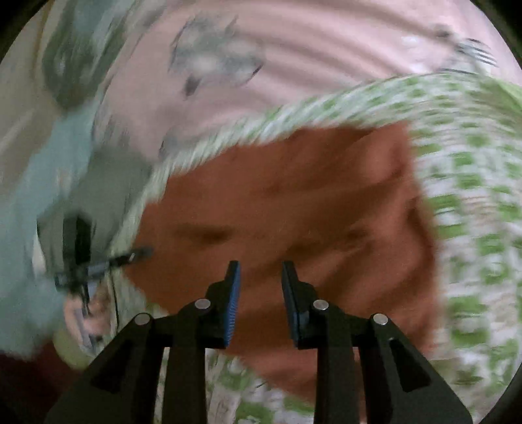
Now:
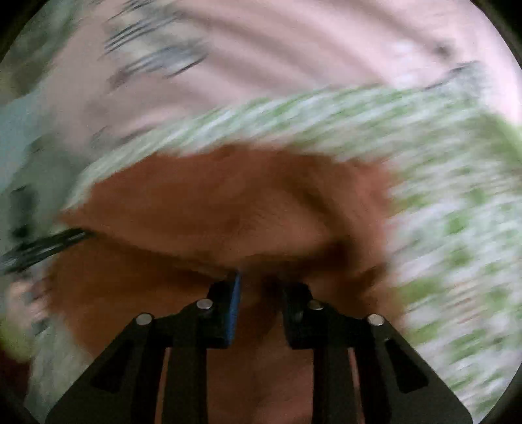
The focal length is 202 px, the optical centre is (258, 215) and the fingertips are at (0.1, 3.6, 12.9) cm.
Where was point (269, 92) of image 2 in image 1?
[317, 91]
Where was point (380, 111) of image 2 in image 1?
[403, 94]
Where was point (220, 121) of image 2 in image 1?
[282, 116]
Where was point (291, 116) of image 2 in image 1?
[338, 108]
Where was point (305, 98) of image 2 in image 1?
[346, 93]
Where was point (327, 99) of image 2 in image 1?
[362, 91]
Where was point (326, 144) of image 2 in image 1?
[367, 122]
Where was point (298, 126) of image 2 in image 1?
[345, 114]
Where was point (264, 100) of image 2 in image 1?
[315, 98]
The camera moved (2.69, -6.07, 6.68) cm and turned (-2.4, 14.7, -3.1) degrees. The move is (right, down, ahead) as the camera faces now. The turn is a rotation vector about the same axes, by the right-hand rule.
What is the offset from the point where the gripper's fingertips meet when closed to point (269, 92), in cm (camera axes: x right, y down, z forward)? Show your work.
Same point in image 1: (317, 91)
Lens distortion: too large to triangulate
Depth by eye ≈ 27.0 cm
Right of the camera ≈ 1.6 cm
Down from the camera ≈ -19.1 cm
Offset = (right, down, depth) − fingertips = (1.6, -19.1, 27.0) − (0.1, 3.6, 12.9) = (1.5, -22.7, 14.1) cm
Between the fingers? no
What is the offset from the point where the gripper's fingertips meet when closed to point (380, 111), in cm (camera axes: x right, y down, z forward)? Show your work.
Same point in image 1: (403, 94)
Lens distortion: too large to triangulate
Depth by eye ≈ 19.6 cm
Right of the camera ≈ 15.4 cm
Down from the camera ≈ -13.2 cm
Offset = (right, down, depth) − fingertips = (15.4, -13.2, 19.6) − (0.1, 3.6, 12.9) = (15.3, -16.8, 6.7) cm
Between the fingers? no
